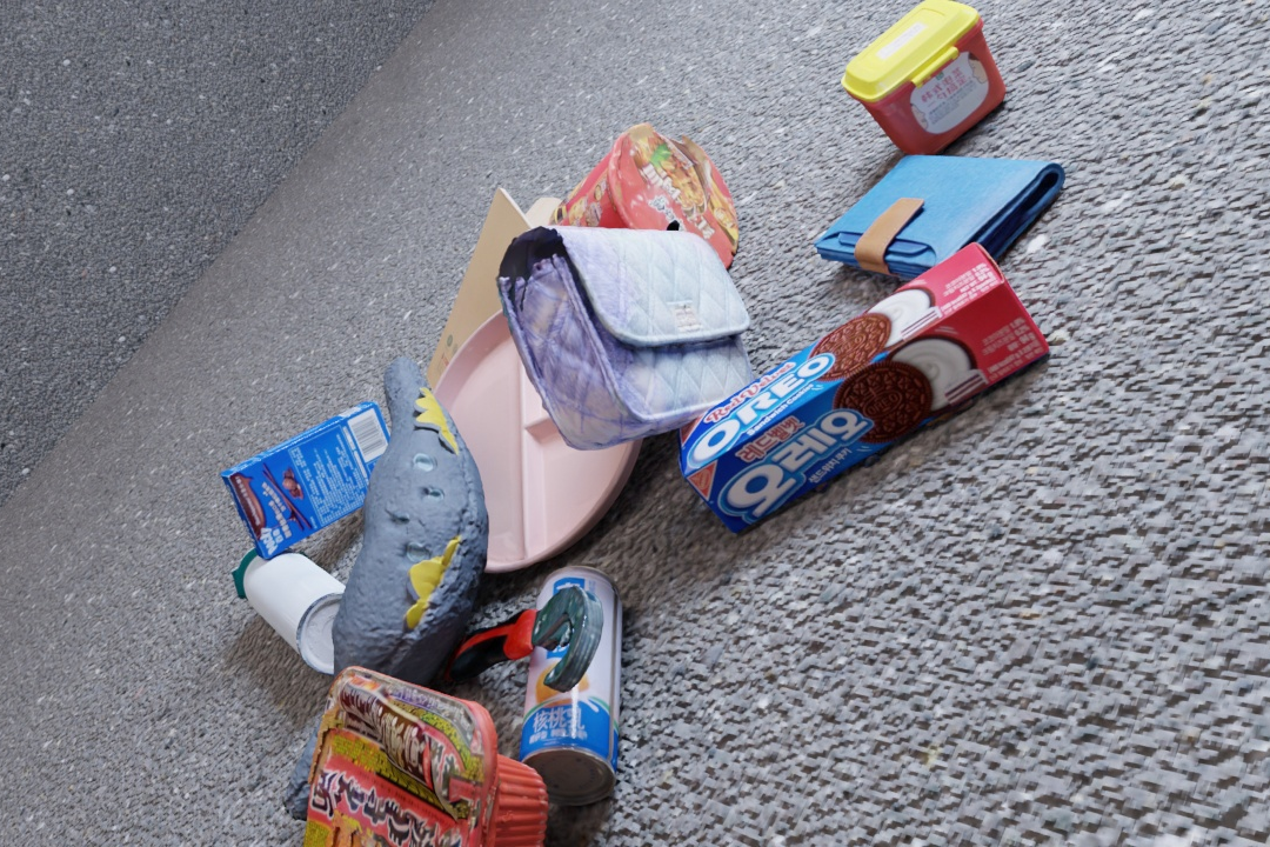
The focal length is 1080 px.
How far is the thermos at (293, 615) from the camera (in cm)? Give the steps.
Edge pixels: (234, 571), (334, 671)
Actual size parallel to the image plane ≈ 12.3 cm
Size in pixels = √((334 - 234)² + (671 - 571)²) = 141 px
Distance from the camera = focal length × actual size / size in pixels = 1080 × 12.3 / 141 = 94.2 cm
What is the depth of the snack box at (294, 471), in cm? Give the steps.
Edge pixels: (238, 515), (388, 440)
Actual size parallel to the image plane ≈ 15.3 cm
Size in pixels = √((388 - 238)² + (515 - 440)²) = 168 px
Distance from the camera = focal length × actual size / size in pixels = 1080 × 15.3 / 168 = 98.4 cm
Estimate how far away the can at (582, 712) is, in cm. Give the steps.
Edge pixels: (580, 565), (564, 805)
Actual size parallel to the image plane ≈ 13.9 cm
Size in pixels = √((580 - 564)² + (805 - 565)²) = 241 px
Distance from the camera = focal length × actual size / size in pixels = 1080 × 13.9 / 241 = 62.3 cm
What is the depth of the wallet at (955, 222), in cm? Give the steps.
Edge pixels: (816, 247), (1064, 173)
Actual size parallel to the image plane ≈ 16.9 cm
Size in pixels = √((1064 - 816)² + (247 - 173)²) = 259 px
Distance from the camera = focal length × actual size / size in pixels = 1080 × 16.9 / 259 = 70.5 cm
